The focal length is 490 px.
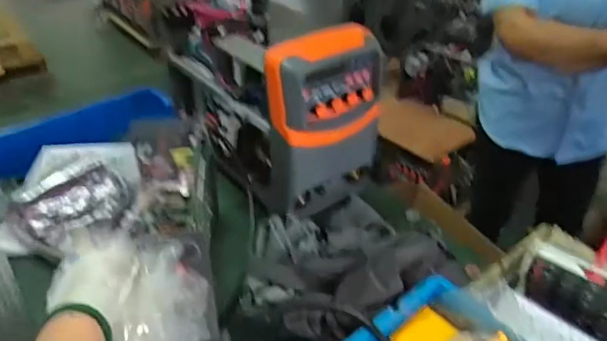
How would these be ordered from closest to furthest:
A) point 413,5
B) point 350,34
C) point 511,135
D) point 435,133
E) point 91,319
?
1. point 91,319
2. point 350,34
3. point 511,135
4. point 435,133
5. point 413,5

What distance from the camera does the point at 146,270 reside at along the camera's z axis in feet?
1.54

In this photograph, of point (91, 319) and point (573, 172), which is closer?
point (91, 319)

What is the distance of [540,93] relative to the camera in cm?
109.7

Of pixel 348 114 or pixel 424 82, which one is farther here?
pixel 424 82

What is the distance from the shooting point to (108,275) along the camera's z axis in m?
0.41

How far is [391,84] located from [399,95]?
0.182ft

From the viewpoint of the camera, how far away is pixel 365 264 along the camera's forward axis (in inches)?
27.76

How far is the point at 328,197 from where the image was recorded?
887 mm

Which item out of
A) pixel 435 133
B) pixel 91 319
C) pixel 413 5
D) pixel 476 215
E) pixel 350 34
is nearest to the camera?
pixel 91 319

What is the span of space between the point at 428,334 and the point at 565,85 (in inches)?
27.91

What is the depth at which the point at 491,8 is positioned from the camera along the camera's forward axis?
1065mm

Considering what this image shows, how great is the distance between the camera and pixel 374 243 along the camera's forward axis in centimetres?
80.7

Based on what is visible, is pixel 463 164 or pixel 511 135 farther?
pixel 463 164

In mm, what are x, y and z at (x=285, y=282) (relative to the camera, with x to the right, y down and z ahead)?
(-27, 170, 742)

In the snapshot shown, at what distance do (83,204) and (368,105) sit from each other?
502mm

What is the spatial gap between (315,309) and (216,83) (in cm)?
44.5

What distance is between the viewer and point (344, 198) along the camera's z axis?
905mm

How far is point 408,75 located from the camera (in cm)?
190.9

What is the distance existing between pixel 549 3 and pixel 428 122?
901 millimetres

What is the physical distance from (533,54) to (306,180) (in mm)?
599

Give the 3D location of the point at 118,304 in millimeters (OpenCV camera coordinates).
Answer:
(-154, 112, 410)

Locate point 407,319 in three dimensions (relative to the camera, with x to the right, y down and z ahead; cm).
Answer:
(13.9, 20.1, 66.1)
